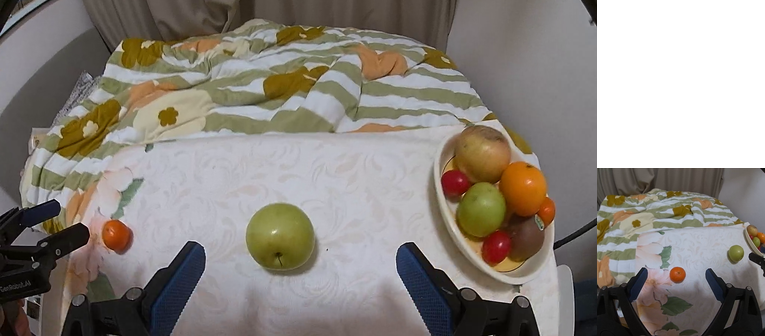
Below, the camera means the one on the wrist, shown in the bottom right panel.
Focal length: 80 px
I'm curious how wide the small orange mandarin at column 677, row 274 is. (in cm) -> roughly 3.6 cm
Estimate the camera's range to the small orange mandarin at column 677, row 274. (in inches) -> roughly 6.3 in
